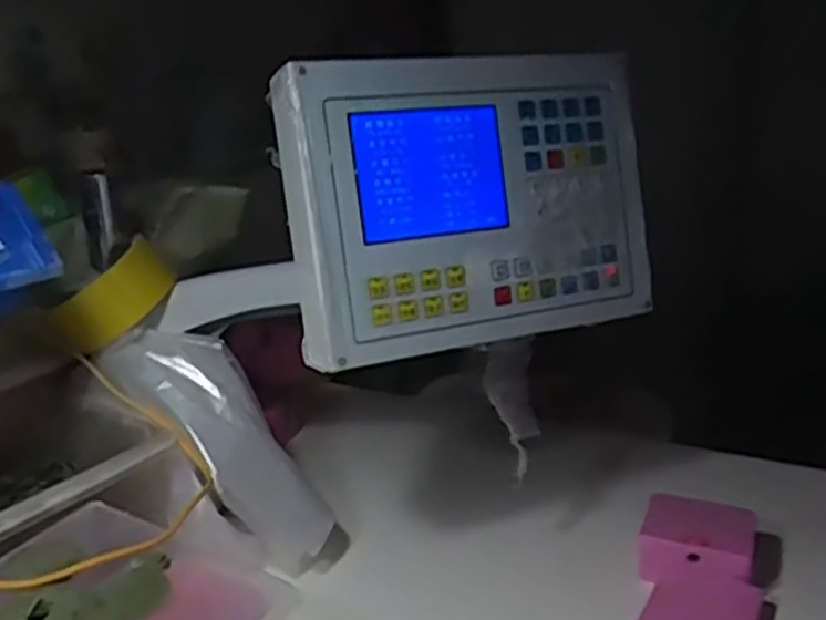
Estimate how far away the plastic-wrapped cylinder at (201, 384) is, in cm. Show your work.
Endpoints: (94, 279), (330, 564)
True size ≈ 28.4 cm
Apparent size = √((330 - 94)² + (564 - 279)²) = 370 px
Focal length ≈ 820 px
Depth = focal length · true size / apparent size = 820 · 28.4 / 370 = 62.9 cm
